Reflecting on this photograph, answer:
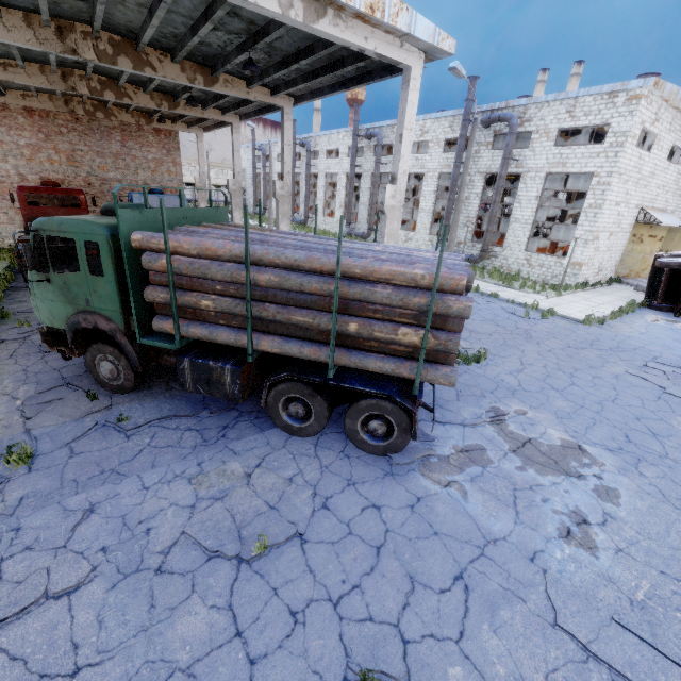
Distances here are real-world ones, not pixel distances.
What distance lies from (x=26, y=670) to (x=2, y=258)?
21.8 metres

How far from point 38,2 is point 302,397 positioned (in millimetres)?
11641

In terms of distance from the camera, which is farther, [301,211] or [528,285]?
[301,211]

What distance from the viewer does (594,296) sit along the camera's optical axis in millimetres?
20906

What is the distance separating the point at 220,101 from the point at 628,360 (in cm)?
1925

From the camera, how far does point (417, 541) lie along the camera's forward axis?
194 inches

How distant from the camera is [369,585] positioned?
14.1ft

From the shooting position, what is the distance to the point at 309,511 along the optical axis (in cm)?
518

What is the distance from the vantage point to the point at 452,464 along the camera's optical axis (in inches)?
253

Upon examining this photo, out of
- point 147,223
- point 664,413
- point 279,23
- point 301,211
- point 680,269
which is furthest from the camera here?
point 301,211

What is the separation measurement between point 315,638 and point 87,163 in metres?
27.2

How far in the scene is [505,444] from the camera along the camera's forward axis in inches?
280

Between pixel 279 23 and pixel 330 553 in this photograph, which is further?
pixel 279 23

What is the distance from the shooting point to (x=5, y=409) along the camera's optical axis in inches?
272

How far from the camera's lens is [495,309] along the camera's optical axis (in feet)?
54.3

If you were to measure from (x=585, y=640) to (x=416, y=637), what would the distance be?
6.44 feet

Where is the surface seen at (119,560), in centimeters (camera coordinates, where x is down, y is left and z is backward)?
(281, 283, -436)

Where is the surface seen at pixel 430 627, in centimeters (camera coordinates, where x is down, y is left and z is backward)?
(332, -104, -394)

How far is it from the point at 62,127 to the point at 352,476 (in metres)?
26.2

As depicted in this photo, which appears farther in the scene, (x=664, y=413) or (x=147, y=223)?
(x=664, y=413)

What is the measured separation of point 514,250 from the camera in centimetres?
2514

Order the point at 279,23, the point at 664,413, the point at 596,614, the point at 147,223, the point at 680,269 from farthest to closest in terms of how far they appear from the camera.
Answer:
1. the point at 680,269
2. the point at 664,413
3. the point at 279,23
4. the point at 147,223
5. the point at 596,614

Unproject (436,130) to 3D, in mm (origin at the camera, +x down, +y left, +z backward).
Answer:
(-17706, -8113, -28688)
